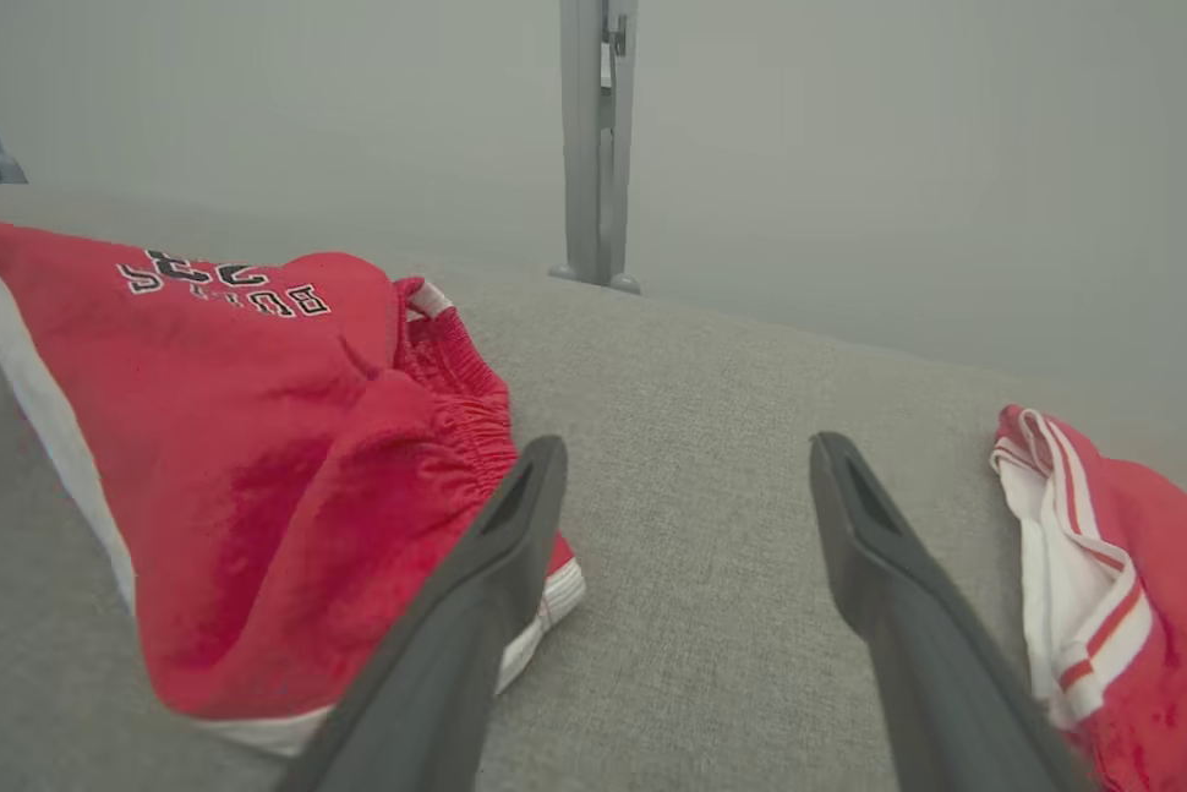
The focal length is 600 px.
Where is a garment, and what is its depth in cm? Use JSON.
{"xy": [252, 425], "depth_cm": 15.2}
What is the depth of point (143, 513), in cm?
14.8
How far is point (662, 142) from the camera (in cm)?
61.8
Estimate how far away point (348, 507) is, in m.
0.15
